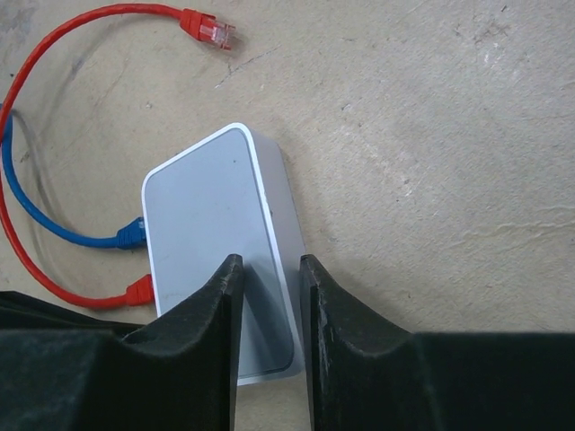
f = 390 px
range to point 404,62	15 centimeters
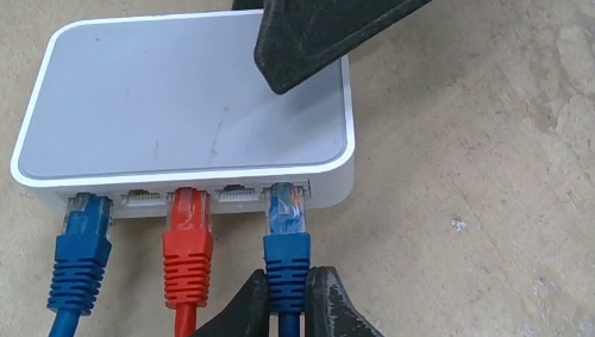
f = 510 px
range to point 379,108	23 centimeters
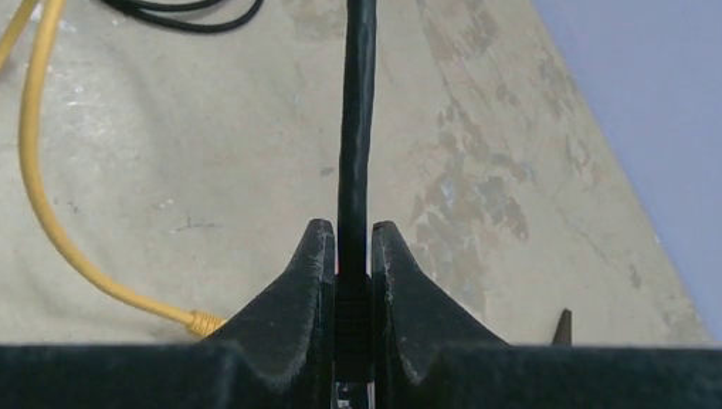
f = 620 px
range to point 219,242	36 centimeters
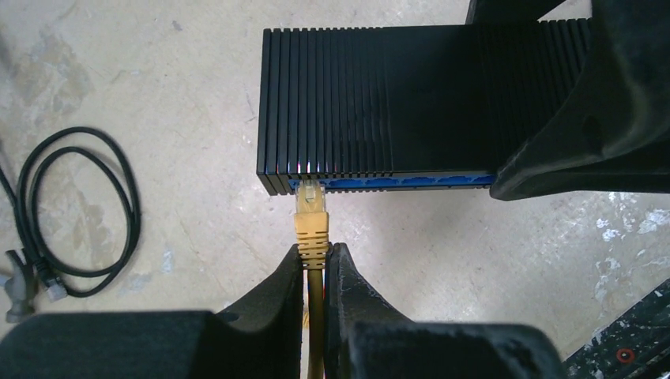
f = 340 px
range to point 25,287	30 centimeters
